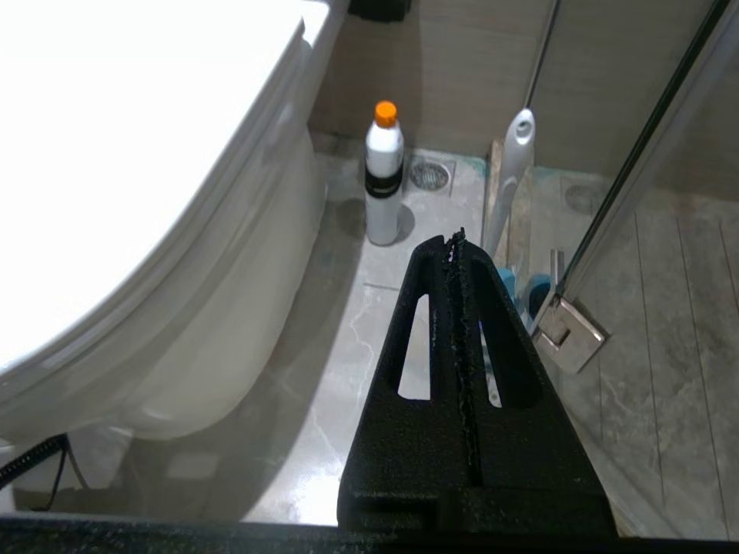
1. i need the depth for the cleaner at <384, 174>
(Unit: centimeters)
73 cm
2. I'd like the distance from the camera to point <145, 120>. (Unit: centimeters)
43 cm
3. Can you tell how far the floor drain at <432, 174> is from the camera in centimeters?
94 cm
4. How much distance separates the camera from point <607, 423> in centimeters?
65 cm
5. How far apart are the cleaner at <384, 174> and the floor drain at <432, 174> in real space, point to point in centimeters?
24 cm
